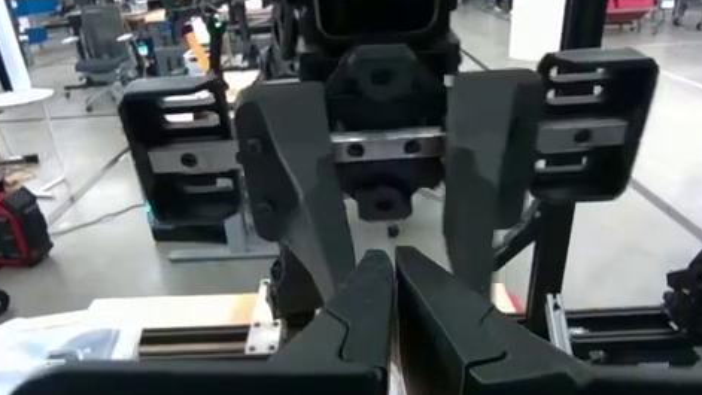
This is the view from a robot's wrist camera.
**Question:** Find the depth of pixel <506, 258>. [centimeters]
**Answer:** 68 centimetres.

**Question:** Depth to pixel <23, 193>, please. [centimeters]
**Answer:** 240 centimetres.

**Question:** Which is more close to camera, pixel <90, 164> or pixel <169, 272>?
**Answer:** Pixel <169, 272>.

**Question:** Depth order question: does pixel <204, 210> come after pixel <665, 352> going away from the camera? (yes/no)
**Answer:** No.

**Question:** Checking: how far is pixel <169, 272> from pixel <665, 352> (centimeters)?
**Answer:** 211 centimetres.

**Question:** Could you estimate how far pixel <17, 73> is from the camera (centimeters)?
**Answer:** 302 centimetres.

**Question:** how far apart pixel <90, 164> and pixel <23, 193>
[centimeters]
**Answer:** 134 centimetres.

